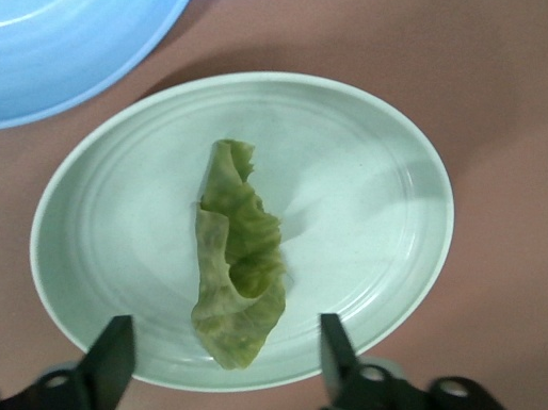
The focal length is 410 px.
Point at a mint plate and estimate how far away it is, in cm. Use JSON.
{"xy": [381, 176], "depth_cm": 18.7}
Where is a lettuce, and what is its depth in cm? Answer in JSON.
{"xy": [237, 256], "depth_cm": 19.3}
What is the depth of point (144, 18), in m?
0.131
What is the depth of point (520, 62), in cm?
18.5
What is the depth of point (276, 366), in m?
0.254
